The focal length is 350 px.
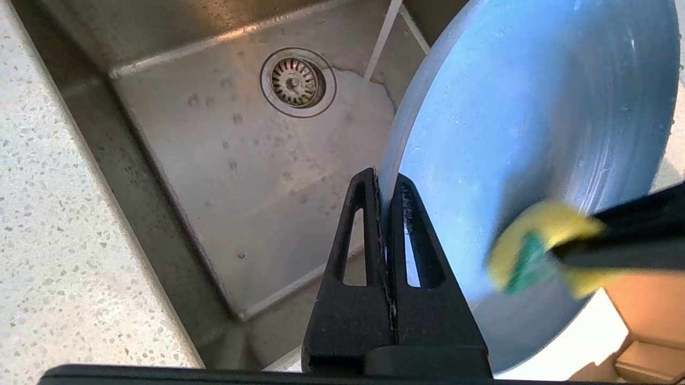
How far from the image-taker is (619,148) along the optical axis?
0.201m

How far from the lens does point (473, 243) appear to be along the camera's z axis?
19.1 cm

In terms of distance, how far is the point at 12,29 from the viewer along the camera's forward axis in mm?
245

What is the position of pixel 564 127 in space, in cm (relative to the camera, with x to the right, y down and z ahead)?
(12.3, -3.9, 19.3)

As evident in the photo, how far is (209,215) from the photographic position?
1.556 feet

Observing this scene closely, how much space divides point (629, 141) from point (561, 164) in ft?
0.128

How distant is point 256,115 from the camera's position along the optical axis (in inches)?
20.41

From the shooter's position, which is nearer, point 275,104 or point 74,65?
point 74,65

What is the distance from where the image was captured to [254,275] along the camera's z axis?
0.473m

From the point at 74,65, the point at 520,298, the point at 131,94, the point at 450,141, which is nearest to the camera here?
the point at 450,141

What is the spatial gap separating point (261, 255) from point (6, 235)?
11.32 inches

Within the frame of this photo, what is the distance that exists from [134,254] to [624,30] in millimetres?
316

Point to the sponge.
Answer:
[535, 246]

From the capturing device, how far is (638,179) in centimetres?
20.1

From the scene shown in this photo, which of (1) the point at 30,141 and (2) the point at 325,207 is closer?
(1) the point at 30,141

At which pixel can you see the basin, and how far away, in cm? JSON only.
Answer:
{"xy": [214, 160], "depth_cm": 49.0}

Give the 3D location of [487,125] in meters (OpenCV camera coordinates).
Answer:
(0.069, -0.035, 0.168)

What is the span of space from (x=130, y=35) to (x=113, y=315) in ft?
1.211

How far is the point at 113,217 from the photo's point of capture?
0.775 feet
